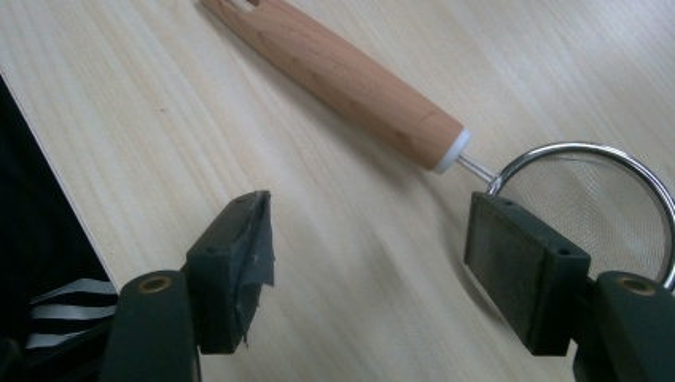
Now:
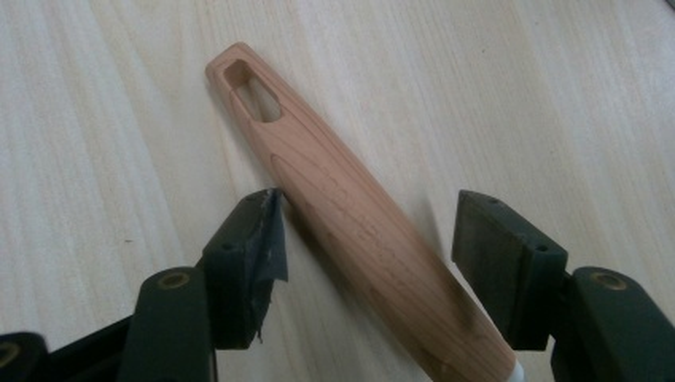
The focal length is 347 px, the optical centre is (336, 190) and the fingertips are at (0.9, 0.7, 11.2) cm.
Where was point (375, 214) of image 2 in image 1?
[342, 51]
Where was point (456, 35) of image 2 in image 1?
out of view
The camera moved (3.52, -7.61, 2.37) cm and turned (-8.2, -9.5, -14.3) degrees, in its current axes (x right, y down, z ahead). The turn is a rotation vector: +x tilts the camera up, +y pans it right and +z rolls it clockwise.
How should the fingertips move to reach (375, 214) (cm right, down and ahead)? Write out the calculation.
In image 1: (342, 51)
Lens distortion: small
Without the rotation = (342, 51) rotated by (8.2, 9.5, 14.3) degrees = (447, -1)
Shift in y = -1 - 214 = -215 px
Pixels from centre = -1 - 190 = -191 px
Depth = (focal length * move down - pixels from centre * move ahead) / shift = (347 * (-7.61) - (-191) * 2.37) / (-215) = (-2640.67 - (-452.67)) / (-215) = -2188 / (-215) = 10.2 cm
Right of the camera = (x - centre x) * depth / focal length = (375 - 336) * 10.2 / 347 = 1.1 cm
Down from the camera = (y - centre y) * depth / focal length = (214 - 190) * 10.2 / 347 = 0.7 cm
Offset = (right, down, depth) - fingertips = (1.1, 0.7, 10.2) - (0.9, 0.7, 11.2) = (0.2, 0.0, -1.0) cm
Would the fingertips close on that exact spot? yes
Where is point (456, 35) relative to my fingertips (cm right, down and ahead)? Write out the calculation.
In image 1: out of view, so can't triangulate
Depth ~ 12.5 cm
Right of the camera = (x - centre x) * depth / focal length = (456 - 336) * 12.5 / 347 = 4.3 cm
Down from the camera = (y - centre y) * depth / focal length = (35 - 190) * 12.5 / 347 = -5.6 cm
Offset = (right, down, depth) - fingertips = (4.3, -5.6, 12.5) - (0.9, 0.7, 11.2) = (3.4, -6.3, 1.3) cm
Would the fingertips close on that exact spot? no
